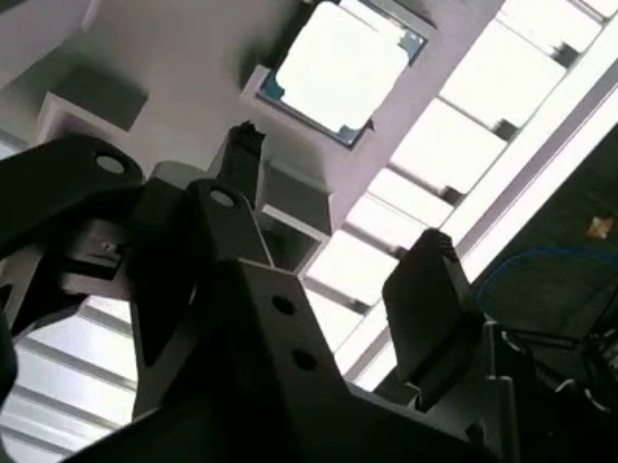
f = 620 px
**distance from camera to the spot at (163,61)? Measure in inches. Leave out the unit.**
10.2

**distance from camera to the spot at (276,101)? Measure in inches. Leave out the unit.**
10.2

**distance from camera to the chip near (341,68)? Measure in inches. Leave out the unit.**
9.8

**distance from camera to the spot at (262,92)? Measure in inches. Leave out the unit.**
10.1

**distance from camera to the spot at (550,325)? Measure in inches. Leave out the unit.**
55.3

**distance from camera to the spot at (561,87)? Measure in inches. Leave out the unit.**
10.9

